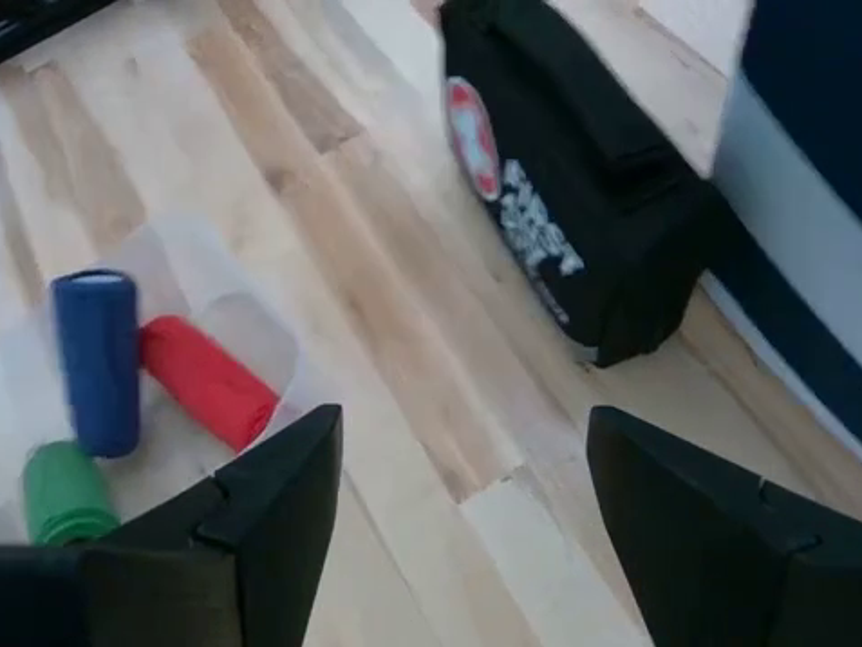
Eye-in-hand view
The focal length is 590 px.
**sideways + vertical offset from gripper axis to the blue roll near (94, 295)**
left by 6.8 in; down by 1.3 in

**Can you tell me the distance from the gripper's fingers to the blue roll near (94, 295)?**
10.2 in

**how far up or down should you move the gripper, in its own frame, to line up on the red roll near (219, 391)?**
down by 3.5 in

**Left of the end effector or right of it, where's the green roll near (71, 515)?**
left

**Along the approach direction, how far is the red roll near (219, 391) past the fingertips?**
7.5 in

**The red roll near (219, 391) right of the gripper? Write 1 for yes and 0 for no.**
0

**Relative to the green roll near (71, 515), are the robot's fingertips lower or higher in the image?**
higher

